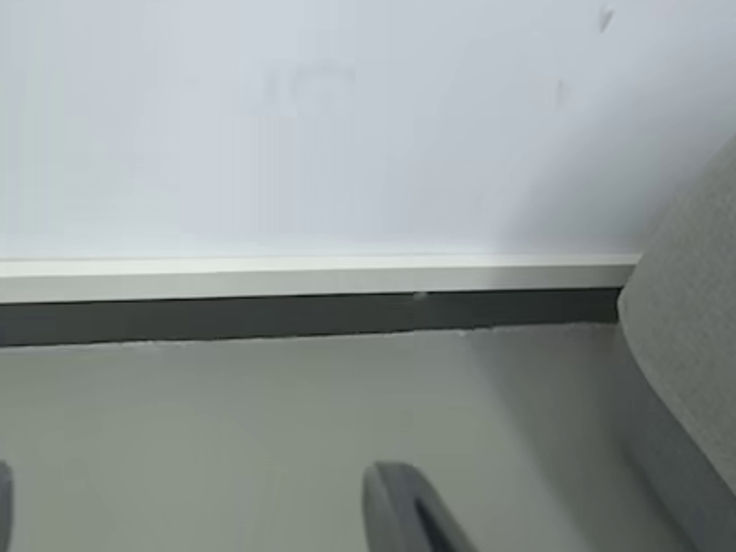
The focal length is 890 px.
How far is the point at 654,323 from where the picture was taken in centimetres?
59.9

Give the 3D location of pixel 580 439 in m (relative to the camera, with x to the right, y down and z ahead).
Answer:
(0.158, 0.124, 0.692)

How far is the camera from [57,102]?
50.7cm

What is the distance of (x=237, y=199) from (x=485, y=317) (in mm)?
249

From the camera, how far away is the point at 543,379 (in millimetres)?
733

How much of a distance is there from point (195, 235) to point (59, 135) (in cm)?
11.8

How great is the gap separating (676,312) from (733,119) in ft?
0.664

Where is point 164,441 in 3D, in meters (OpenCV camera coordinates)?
(-0.130, 0.107, 0.569)

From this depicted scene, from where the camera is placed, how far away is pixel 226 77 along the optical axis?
21.29 inches

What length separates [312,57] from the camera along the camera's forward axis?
0.557 metres

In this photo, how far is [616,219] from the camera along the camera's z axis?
743mm

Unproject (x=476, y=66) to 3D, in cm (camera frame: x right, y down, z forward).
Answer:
(6.4, -12.5, 60.8)

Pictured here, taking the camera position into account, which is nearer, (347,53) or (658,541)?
(347,53)

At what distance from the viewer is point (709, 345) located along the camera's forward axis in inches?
22.09

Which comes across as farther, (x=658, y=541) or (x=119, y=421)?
(x=658, y=541)

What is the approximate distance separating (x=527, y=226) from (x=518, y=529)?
0.748 feet

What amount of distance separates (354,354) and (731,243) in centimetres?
26.1

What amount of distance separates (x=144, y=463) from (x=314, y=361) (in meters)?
0.171

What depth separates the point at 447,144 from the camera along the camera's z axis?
636mm

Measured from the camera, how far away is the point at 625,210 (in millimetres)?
739
